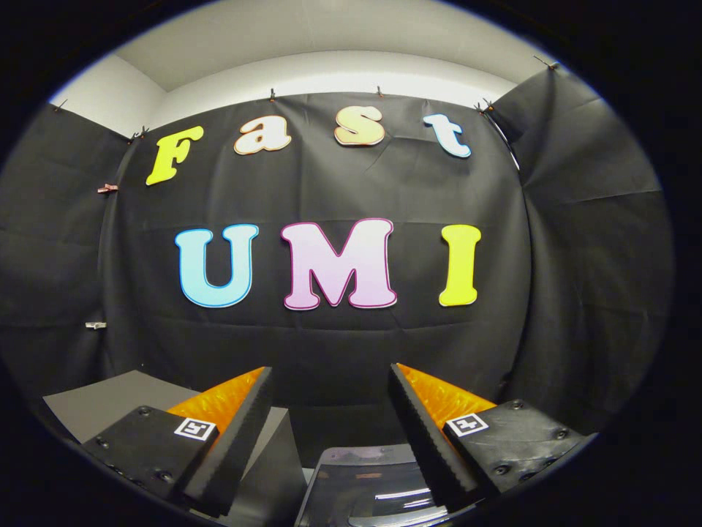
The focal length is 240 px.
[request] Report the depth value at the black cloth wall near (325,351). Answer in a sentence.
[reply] I'd estimate 28.1 inches.
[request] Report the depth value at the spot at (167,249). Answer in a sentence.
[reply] I'd estimate 26.7 inches.
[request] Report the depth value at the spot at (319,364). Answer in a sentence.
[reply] I'd estimate 28.0 inches.
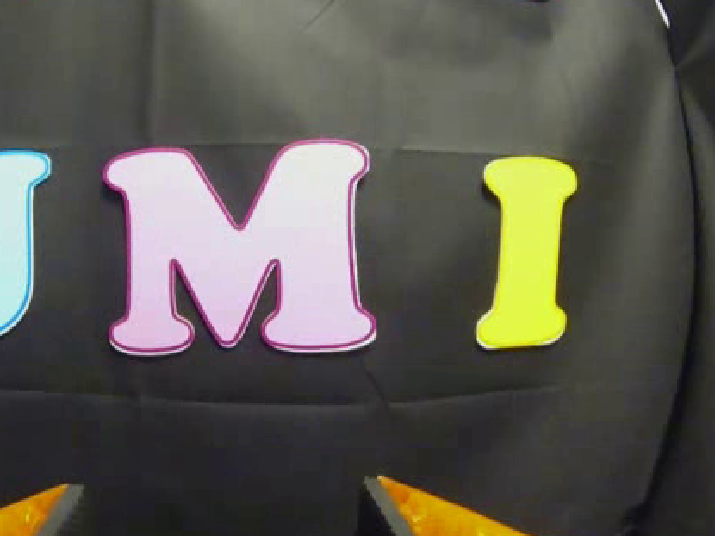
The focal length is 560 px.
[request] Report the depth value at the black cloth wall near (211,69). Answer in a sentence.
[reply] I'd estimate 28.1 inches.
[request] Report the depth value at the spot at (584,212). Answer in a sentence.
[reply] I'd estimate 33.3 inches.
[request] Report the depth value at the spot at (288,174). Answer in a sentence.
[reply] I'd estimate 28.8 inches.
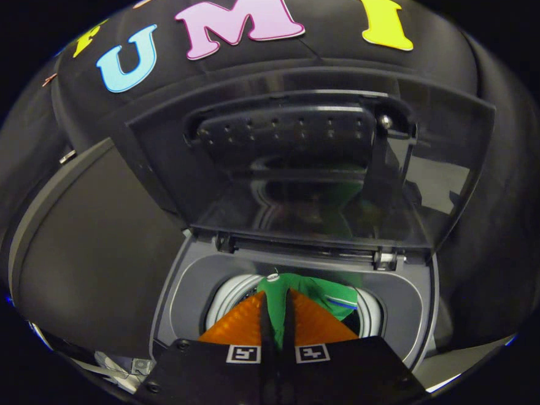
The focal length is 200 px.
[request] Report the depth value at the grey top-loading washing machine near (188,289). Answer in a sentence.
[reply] I'd estimate 10.5 inches.
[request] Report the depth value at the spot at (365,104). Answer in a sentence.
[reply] I'd estimate 4.5 inches.
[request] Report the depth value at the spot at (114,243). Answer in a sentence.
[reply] I'd estimate 8.3 inches.
